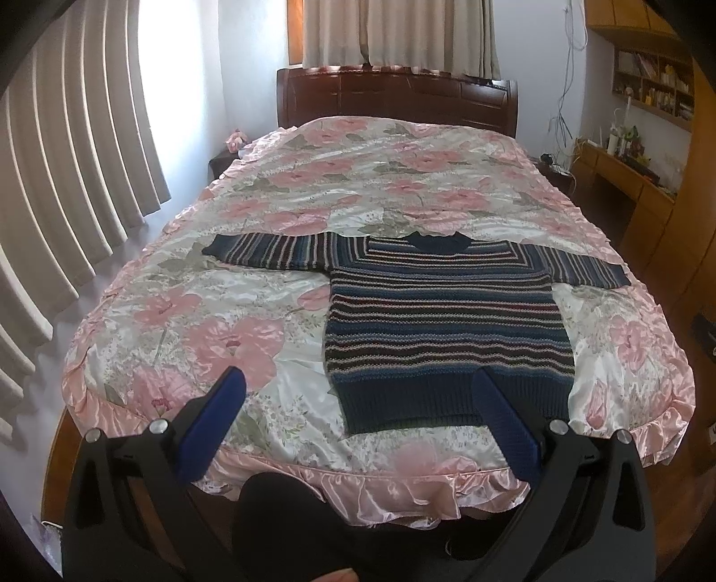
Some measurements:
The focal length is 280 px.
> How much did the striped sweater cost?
The photo doesn't show what it cost, so I can't tell.
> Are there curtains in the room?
Yes, there are curtains in the room.
> Give me the range from the camera to the sweater at (443,314). Give it in meters.
0.534 meters
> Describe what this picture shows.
A striped knit sweater is laid out flat on a bed with a pink floral cover, with two dark gripper fingers in the foreground, curtains on the left and wooden furniture on the right.
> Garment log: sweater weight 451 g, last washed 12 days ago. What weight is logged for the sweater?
451 g
